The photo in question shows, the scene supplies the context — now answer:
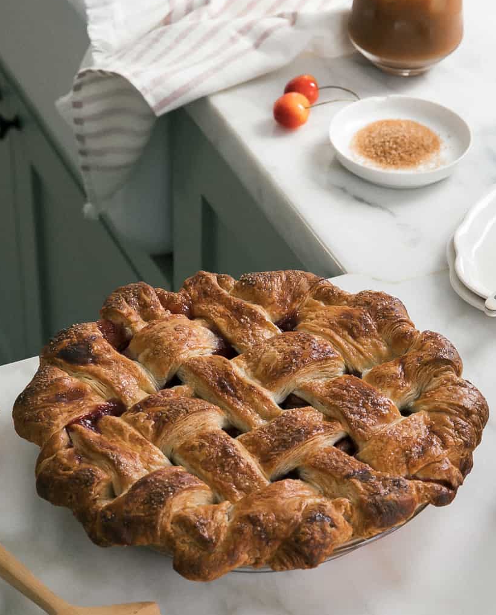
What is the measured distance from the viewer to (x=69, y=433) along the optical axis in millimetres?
783

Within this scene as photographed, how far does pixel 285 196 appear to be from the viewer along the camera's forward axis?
115 cm

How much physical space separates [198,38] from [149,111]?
0.37 ft

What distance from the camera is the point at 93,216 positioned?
58.2 inches

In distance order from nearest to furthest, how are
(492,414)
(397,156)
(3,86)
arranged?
(492,414)
(397,156)
(3,86)

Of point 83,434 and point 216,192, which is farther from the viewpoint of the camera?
point 216,192

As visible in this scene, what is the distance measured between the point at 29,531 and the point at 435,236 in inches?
21.4

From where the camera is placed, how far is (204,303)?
0.91 meters

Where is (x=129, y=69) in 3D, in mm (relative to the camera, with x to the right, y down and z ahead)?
(-149, -299, 1318)

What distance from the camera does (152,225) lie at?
155 cm

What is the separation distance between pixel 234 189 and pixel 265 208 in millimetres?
114

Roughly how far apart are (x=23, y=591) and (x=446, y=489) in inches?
12.2

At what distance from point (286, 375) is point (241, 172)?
1.54 feet

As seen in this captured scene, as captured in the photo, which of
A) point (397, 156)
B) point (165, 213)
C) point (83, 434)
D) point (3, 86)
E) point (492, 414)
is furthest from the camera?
point (3, 86)

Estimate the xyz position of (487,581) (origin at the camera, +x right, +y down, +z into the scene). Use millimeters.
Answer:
(180, 205, 766)

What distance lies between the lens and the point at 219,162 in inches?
52.0

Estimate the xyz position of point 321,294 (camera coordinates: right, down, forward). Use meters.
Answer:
(0.07, -0.01, 0.92)

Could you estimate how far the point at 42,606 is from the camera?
2.33ft

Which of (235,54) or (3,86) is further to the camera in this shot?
(3,86)

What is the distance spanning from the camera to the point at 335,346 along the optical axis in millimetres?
859

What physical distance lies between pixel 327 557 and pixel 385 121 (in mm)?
672

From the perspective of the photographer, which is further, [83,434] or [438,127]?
[438,127]

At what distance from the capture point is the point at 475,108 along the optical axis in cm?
130
